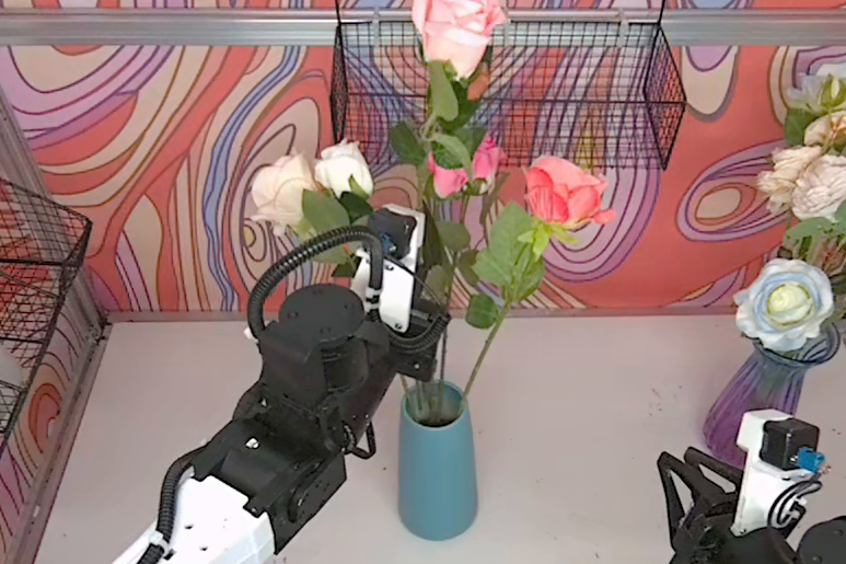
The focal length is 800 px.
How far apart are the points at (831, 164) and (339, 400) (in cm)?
59.2
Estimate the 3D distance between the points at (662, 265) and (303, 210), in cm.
66.6
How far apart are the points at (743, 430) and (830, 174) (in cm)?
36.9
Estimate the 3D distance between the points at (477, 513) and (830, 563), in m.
0.547
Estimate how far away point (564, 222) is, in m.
0.702
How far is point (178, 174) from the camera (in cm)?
108.9
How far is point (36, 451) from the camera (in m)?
1.111
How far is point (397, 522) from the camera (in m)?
0.994
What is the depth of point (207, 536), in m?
0.495
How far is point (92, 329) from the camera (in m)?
1.251
